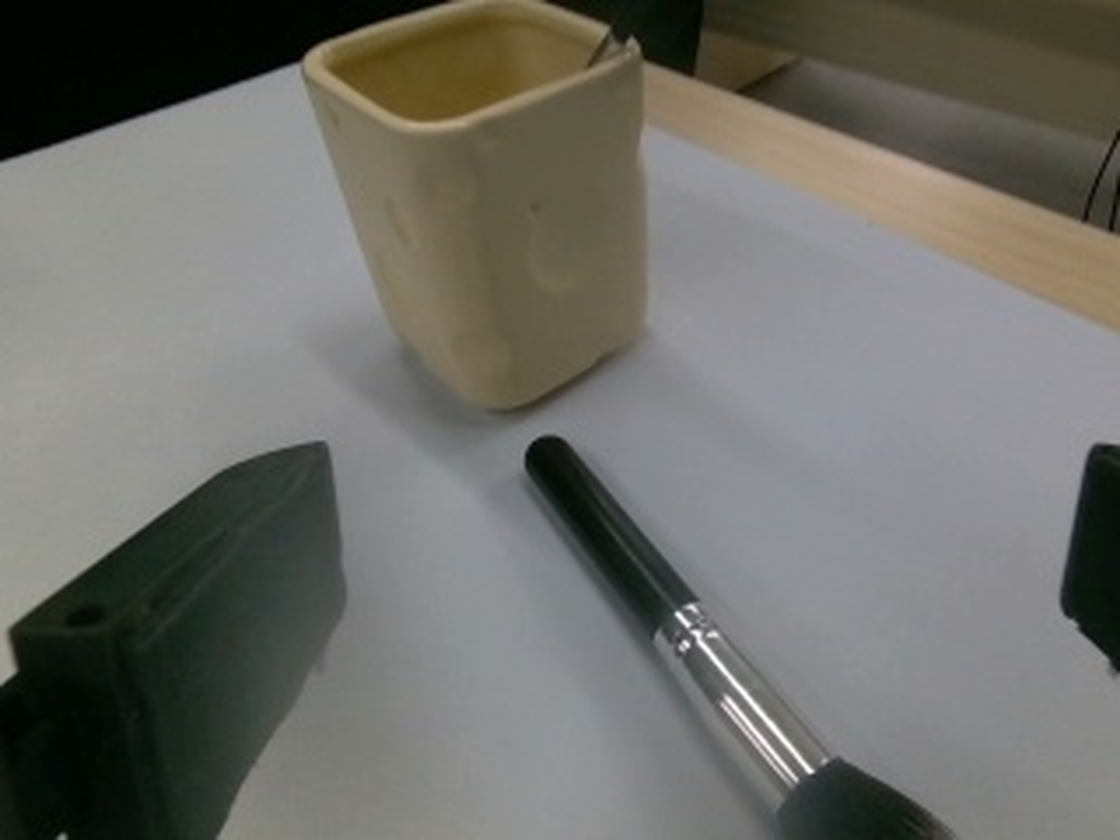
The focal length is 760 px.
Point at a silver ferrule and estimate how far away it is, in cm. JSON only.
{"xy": [775, 747], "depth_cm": 16.9}
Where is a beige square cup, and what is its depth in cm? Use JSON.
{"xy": [481, 131], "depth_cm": 19.2}
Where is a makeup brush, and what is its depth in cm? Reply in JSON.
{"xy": [831, 803], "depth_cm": 15.5}
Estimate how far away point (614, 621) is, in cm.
21.2
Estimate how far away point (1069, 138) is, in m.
1.31
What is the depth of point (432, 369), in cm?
27.6
